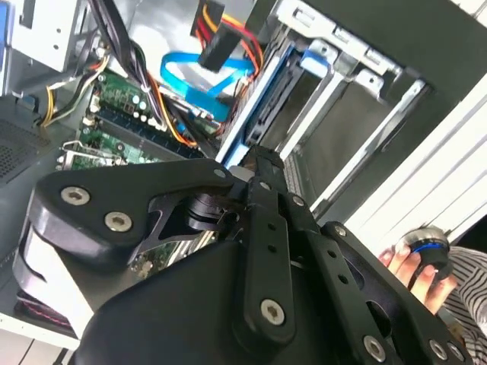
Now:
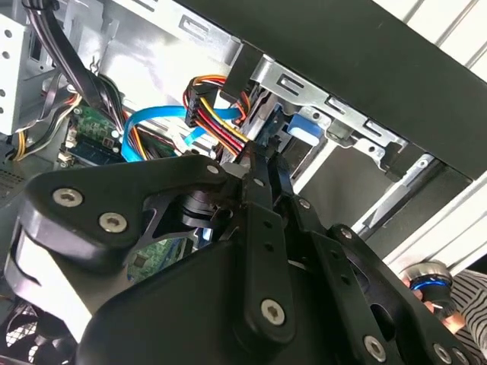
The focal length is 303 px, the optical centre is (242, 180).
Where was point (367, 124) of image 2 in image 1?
[367, 53]
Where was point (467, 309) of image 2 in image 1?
[464, 287]
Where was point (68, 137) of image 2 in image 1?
[92, 102]
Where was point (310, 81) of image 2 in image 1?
[319, 12]
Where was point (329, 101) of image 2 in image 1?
[336, 31]
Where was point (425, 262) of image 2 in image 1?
[423, 228]
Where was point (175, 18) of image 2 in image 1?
out of view
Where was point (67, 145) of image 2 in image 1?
[91, 109]
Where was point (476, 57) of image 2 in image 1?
hidden
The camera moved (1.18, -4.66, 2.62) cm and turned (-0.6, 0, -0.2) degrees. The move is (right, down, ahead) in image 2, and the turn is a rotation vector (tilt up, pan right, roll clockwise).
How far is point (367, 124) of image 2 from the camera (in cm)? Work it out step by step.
In image 1: (367, 53)
Lens distortion: small
With the camera's turn undone = (367, 53) rotated by (0.6, 0, 0.2) degrees = (368, 50)
Shift in y = 50 - 124 = -74 px
Pixels from centre = 50 - 180 = -130 px
Depth = (focal length × move down - pixels from centre × move ahead) / shift = (303 × (-4.66) - (-130) × 2.62) / (-74) = (-1411.98 - (-340.6)) / (-74) = -1071.38 / (-74) = 14.5 cm
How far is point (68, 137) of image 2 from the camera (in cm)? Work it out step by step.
In image 1: (92, 102)
Lens distortion: small
With the camera's turn undone = (92, 102) rotated by (0.6, 0, 0.2) degrees = (92, 98)
Shift in y = 98 - 137 = -39 px
Pixels from centre = 98 - 180 = -82 px
Depth = (focal length × move down - pixels from centre × move ahead) / shift = (303 × (-4.66) - (-82) × 2.62) / (-39) = (-1411.98 - (-214.84)) / (-39) = -1197.14 / (-39) = 30.7 cm
